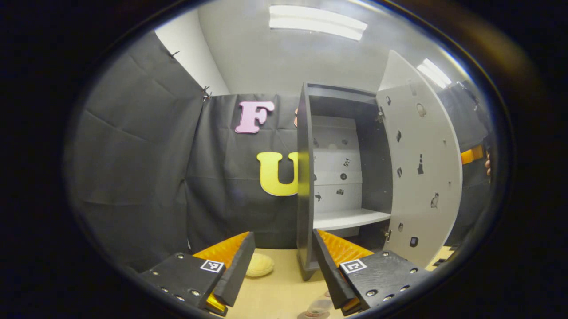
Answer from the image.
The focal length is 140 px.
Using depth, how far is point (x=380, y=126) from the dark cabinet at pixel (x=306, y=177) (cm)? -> 45.6 centimetres.
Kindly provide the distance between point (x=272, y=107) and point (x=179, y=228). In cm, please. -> 122.2 centimetres.
